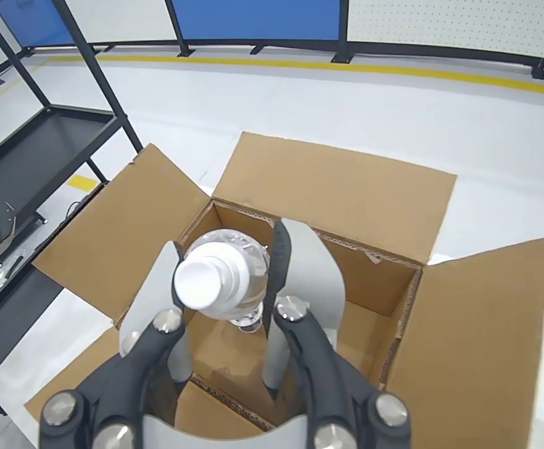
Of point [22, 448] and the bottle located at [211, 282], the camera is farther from point [22, 448].
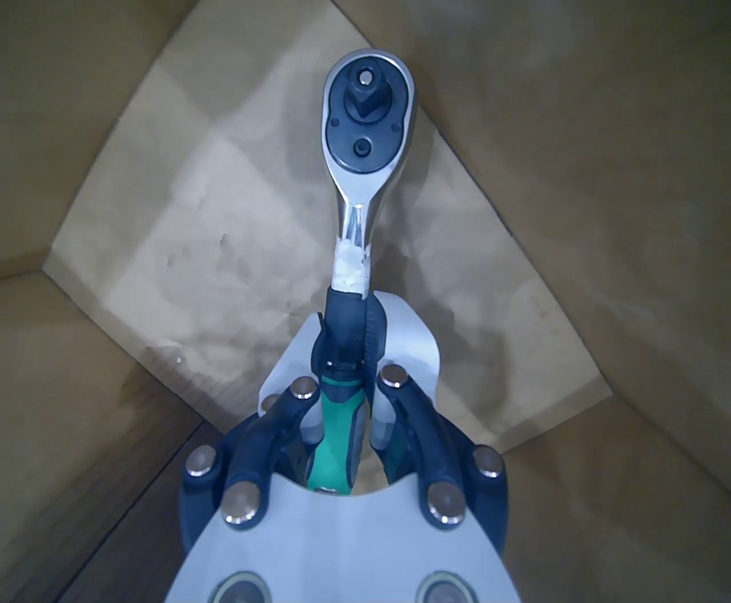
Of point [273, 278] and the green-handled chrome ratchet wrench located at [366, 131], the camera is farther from point [273, 278].
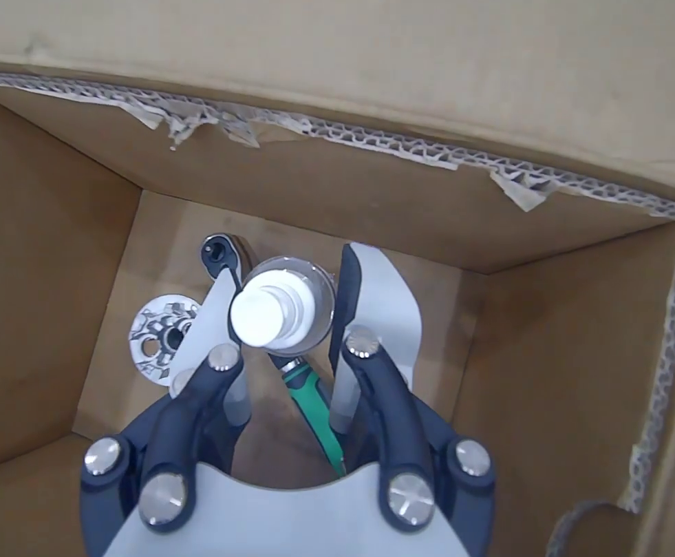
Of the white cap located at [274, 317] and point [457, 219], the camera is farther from point [457, 219].
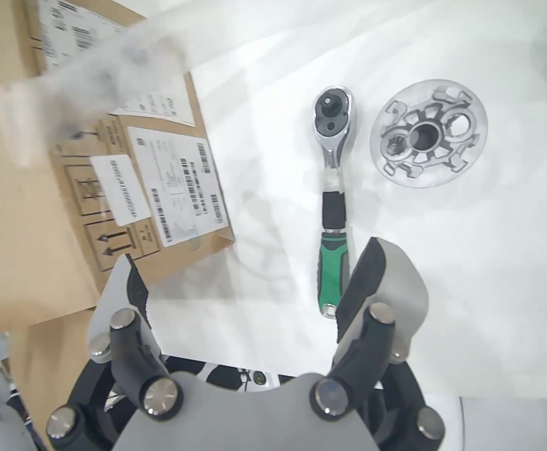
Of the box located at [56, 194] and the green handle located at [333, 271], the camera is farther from the green handle.
